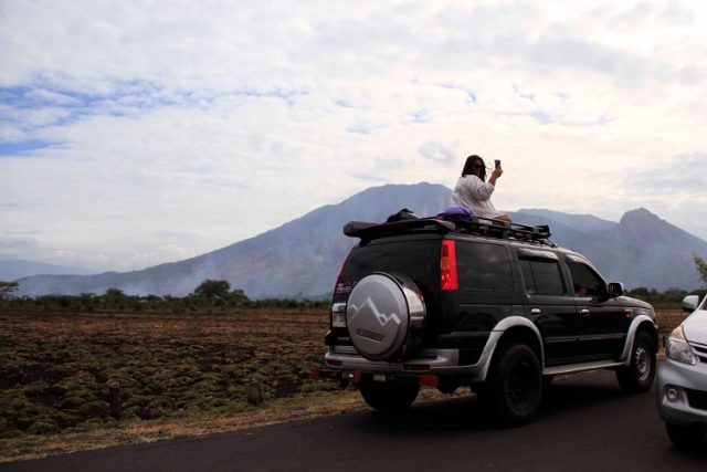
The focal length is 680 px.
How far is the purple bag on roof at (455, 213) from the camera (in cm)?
766.0
